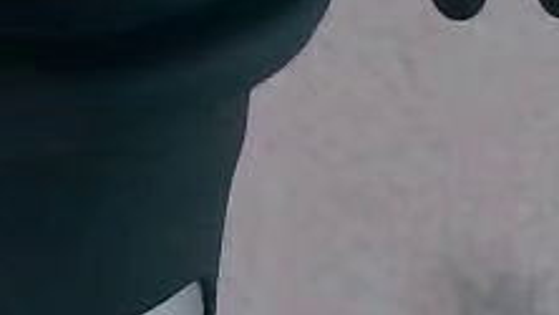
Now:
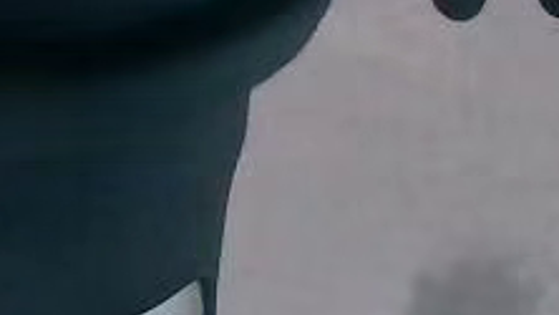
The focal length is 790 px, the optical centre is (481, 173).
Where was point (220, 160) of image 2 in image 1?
on the gripper
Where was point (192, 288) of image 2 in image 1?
on the gripper
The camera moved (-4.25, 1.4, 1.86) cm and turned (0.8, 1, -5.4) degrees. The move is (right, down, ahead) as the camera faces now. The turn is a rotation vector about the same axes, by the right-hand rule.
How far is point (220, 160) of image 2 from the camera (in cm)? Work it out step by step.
Same point in image 1: it moves with the camera, so can't triangulate
Estimated depth ≈ 8.6 cm
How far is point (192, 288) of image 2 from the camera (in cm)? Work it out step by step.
Same point in image 1: it moves with the camera, so can't triangulate
Estimated depth ≈ 9.9 cm
